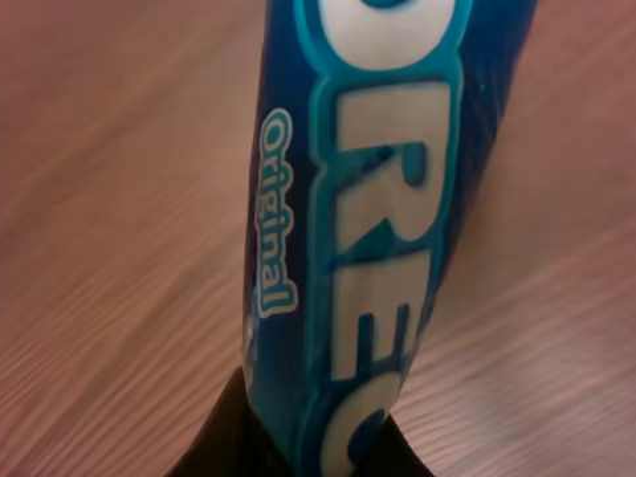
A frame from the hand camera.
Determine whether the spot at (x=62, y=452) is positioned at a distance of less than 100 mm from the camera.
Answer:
No.
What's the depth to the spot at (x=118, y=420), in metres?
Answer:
0.287 m.
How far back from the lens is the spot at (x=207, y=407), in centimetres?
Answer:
27.4 cm.
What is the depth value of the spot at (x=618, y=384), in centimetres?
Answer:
23.7 cm.
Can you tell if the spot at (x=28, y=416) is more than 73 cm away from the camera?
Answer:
No.
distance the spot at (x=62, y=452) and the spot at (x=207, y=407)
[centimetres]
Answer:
12.3 cm.
